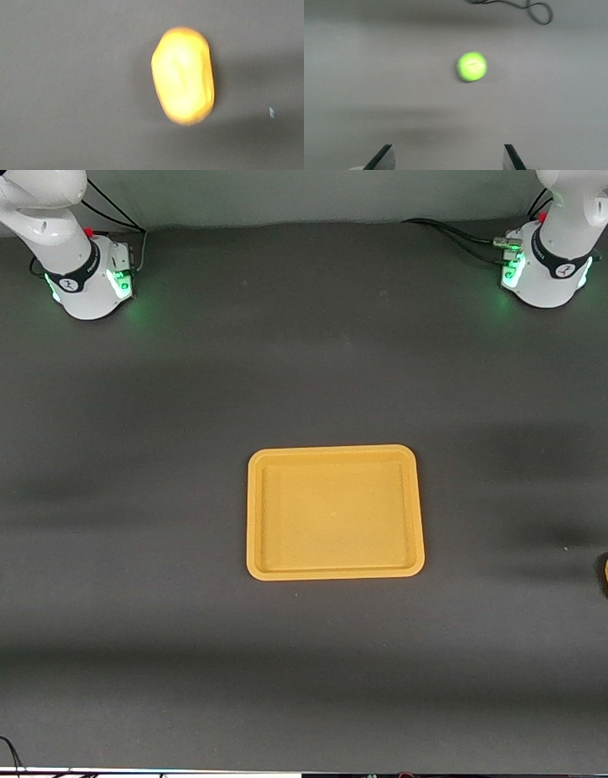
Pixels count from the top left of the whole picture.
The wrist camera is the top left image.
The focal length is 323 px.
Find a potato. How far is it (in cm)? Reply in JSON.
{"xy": [183, 88], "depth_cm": 29.7}
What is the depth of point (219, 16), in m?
0.337
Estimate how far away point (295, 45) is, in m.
0.342
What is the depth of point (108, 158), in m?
0.366
